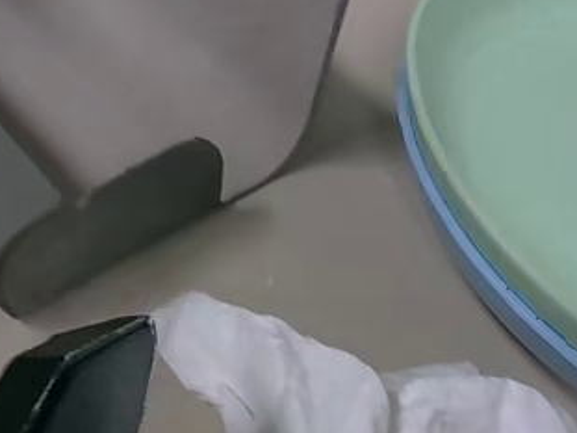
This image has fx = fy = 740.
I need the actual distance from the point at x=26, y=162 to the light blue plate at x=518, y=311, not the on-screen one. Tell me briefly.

Approximately 10.3 cm.

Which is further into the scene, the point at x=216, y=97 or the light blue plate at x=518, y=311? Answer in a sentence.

The point at x=216, y=97, it's more distant.

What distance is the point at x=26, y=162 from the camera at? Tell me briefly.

Roughly 14.4 cm.

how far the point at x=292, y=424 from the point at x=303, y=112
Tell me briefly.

About 8.8 cm, straight-line.

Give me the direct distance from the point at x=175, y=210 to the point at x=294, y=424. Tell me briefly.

Around 6.4 cm.

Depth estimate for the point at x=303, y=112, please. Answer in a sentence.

The camera is 18.8 cm from the point at x=303, y=112.

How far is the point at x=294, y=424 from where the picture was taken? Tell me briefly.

12.6 cm from the camera.

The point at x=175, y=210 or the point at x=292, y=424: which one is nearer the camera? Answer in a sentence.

The point at x=292, y=424 is nearer the lens.

